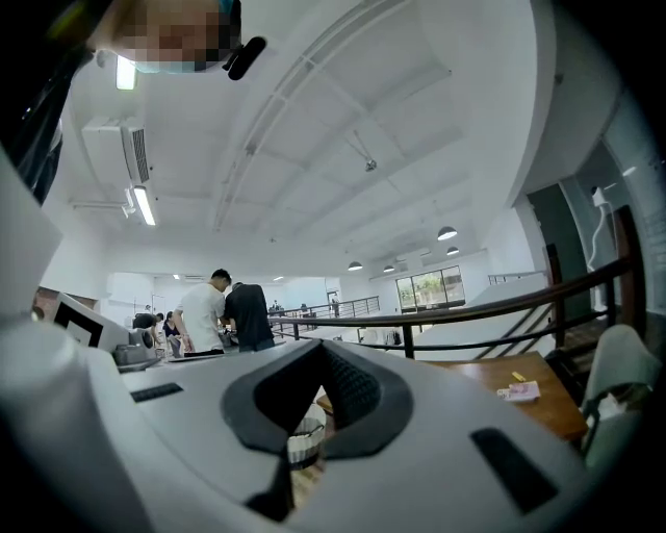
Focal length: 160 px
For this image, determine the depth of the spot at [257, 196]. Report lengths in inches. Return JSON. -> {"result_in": 125.0}
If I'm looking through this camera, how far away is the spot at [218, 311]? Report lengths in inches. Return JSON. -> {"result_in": 49.3}
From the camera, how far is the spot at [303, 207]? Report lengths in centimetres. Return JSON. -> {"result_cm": 398.3}
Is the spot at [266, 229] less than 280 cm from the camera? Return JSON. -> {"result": false}
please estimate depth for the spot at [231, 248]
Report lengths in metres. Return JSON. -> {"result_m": 3.956}
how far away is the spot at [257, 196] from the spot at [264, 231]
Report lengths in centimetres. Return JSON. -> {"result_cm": 166.0}
